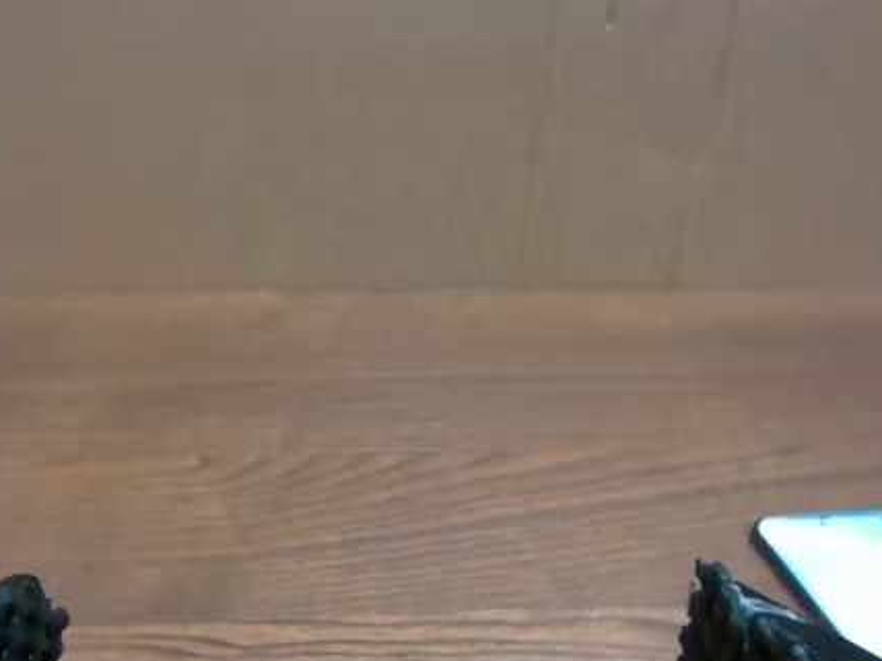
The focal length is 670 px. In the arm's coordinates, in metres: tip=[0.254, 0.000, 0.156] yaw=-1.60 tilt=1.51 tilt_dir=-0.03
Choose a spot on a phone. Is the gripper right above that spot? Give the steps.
Phone: at (876, 583)
Going straight down, the gripper lands: below the image
Offset right in the image ~ 0.245 m
Offset up in the image ~ 0.158 m
Image right, in the arm's axes = (cos(yaw), sin(yaw)) = (cos(-1.60), sin(-1.60)) = (-0.029, -1.000)
Image up, in the arm's axes = (-sin(yaw), cos(yaw)) = (1.000, -0.029)
Move = offset right * image right + offset up * image up = 0.245 * (-0.029, -1.000) + 0.158 * (1.000, -0.029) = (0.151, -0.250) m
New position = tip + move = (0.254, 0.000) + (0.151, -0.250) = (0.405, -0.250) m
Length of the move = sqrt(0.151**2 + (-0.250)**2) = 0.292 m
Lined up (within 0.02 m)? 0.292 >= 0.02, so no
